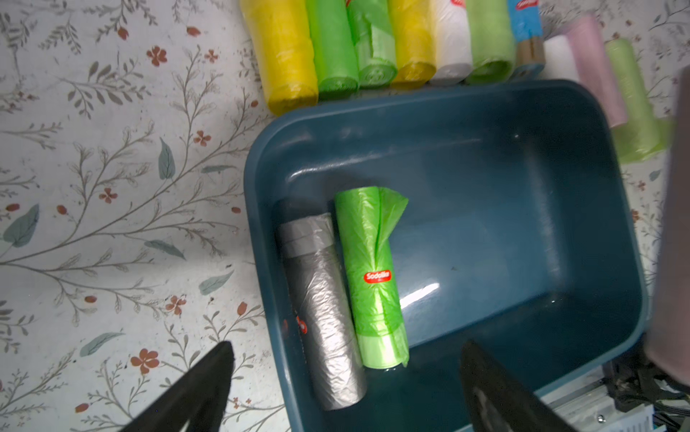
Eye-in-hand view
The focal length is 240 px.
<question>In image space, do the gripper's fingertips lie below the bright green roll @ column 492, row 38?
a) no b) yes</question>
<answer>b</answer>
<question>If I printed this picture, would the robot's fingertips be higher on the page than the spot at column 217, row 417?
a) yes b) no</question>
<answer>a</answer>
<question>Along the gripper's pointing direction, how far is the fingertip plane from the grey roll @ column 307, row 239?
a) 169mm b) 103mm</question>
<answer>b</answer>
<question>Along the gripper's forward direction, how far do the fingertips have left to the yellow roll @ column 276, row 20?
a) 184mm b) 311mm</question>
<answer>a</answer>
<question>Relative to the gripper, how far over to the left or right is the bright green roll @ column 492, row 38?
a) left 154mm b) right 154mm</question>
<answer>b</answer>
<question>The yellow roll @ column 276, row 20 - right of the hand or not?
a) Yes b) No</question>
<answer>b</answer>
